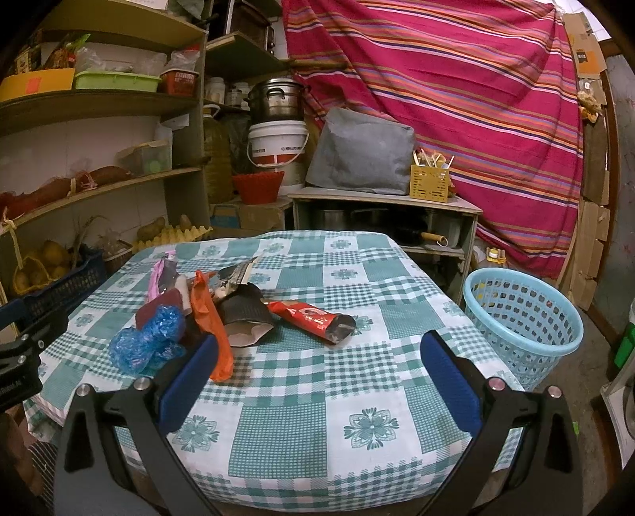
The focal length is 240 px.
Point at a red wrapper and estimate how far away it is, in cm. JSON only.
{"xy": [314, 320], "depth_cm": 25.9}
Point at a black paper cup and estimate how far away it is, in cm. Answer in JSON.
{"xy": [246, 314], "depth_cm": 27.2}
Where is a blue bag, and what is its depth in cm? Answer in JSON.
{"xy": [147, 341], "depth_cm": 20.0}
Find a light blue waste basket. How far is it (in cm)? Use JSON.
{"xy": [524, 322], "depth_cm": 37.0}
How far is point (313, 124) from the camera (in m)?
1.199
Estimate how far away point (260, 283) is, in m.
0.425
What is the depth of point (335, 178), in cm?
106.8
